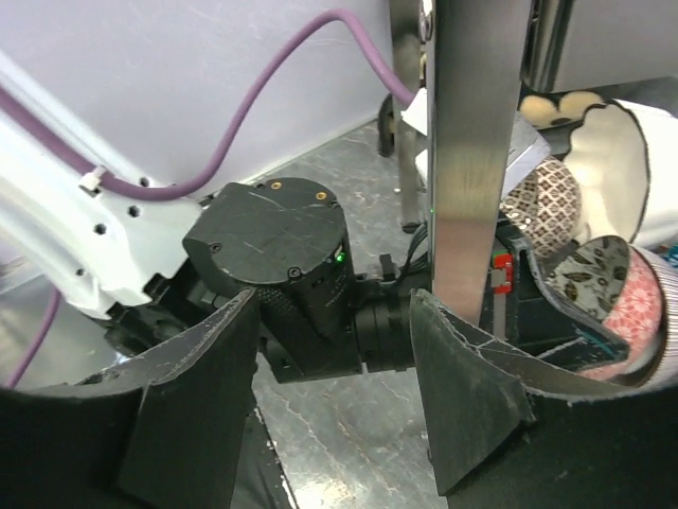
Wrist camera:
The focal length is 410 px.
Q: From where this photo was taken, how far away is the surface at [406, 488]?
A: 33.9 centimeters
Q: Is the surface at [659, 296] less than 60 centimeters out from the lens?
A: yes
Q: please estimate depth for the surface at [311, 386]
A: 41.1 centimeters
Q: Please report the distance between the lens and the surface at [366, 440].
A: 36.8 centimeters
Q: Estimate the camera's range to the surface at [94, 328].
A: 51.3 centimeters
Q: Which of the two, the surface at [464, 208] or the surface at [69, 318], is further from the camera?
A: the surface at [69, 318]
